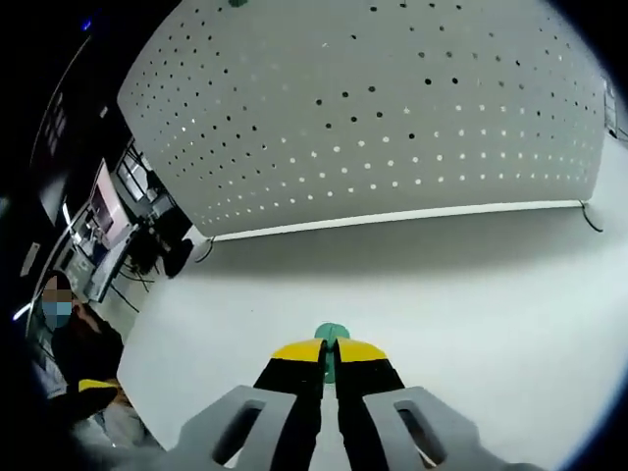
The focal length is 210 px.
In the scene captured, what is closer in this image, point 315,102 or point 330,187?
point 315,102

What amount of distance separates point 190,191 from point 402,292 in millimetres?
341

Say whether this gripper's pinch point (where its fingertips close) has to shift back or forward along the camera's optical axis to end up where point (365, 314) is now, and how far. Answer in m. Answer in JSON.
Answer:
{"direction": "forward", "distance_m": 0.049}

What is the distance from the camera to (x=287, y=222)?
29.0cm

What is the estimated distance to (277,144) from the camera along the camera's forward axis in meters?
0.204

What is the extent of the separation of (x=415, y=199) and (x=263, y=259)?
214 mm

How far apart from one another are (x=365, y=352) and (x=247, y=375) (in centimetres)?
15.1

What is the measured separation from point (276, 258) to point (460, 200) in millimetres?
246

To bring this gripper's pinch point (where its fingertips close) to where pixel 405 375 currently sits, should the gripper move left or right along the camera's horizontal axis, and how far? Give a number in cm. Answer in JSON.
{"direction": "right", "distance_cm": 4.9}

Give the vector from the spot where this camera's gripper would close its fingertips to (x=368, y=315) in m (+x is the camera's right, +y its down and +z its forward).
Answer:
(0.026, 0.011, 0.048)

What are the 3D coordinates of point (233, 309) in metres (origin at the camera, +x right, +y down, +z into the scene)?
(-0.118, 0.086, 0.234)

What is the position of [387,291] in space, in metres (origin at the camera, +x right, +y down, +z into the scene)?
(0.057, 0.047, 0.186)

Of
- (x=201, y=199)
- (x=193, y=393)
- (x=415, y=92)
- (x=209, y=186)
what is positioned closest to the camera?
(x=415, y=92)

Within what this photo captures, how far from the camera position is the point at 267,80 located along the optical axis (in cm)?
14.9

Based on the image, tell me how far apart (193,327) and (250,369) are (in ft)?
0.427

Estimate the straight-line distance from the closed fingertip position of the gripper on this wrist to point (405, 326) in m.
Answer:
0.064

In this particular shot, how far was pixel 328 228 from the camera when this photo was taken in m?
0.282

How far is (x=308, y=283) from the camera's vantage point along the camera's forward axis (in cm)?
22.6

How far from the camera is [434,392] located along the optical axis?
4.22 inches

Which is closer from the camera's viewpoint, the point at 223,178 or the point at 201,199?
the point at 223,178

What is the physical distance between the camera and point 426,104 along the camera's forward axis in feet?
0.457

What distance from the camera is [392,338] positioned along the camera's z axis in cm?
15.3

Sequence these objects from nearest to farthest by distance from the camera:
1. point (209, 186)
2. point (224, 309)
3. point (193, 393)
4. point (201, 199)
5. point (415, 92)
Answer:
point (415, 92)
point (193, 393)
point (224, 309)
point (209, 186)
point (201, 199)

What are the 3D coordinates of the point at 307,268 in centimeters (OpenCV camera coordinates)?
(-2.2, 3.1, 24.2)

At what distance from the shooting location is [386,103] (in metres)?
0.150

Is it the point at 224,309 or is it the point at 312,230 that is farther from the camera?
the point at 312,230

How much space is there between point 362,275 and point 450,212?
0.134 metres
